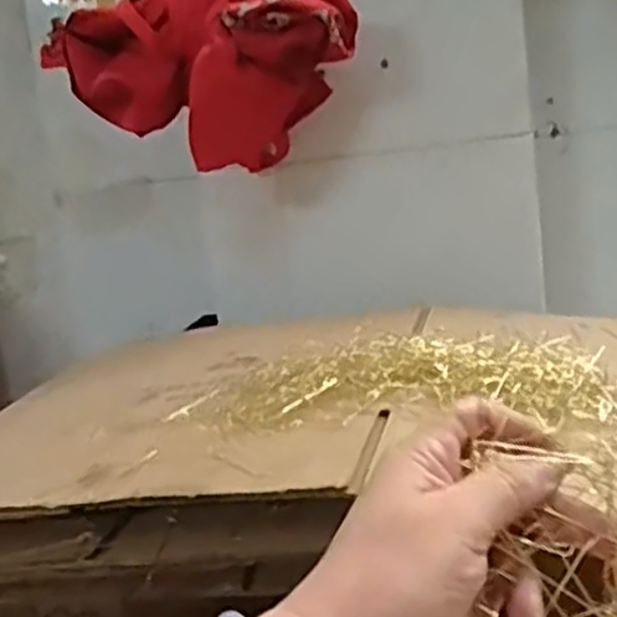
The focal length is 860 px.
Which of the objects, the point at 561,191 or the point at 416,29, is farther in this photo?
the point at 561,191

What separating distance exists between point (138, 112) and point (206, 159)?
116 mm

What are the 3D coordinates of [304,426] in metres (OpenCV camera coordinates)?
(-0.002, 0.073, 0.529)

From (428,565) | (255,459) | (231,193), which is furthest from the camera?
(231,193)

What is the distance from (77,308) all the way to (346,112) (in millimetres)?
561

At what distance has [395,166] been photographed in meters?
0.86

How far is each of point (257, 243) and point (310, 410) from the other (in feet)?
1.27

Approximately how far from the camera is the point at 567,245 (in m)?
0.94

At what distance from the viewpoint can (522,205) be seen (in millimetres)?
853

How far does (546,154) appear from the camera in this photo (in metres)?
0.95

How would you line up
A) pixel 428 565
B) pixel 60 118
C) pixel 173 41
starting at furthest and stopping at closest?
pixel 60 118
pixel 173 41
pixel 428 565

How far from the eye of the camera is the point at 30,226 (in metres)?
1.12

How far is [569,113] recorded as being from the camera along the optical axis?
942mm

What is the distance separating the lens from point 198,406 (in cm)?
60.1

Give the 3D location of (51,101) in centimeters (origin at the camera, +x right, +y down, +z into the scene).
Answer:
(-32.4, -26.1, 108.4)

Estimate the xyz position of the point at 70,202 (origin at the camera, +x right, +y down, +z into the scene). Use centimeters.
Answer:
(-31.0, -13.7, 112.0)

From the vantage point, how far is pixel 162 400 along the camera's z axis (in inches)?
24.97

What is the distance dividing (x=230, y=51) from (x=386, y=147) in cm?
20.0

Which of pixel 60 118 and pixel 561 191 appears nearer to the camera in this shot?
pixel 561 191

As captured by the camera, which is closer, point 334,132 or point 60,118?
point 334,132

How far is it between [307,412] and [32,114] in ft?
2.38

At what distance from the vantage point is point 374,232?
862mm

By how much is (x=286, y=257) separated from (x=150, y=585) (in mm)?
460
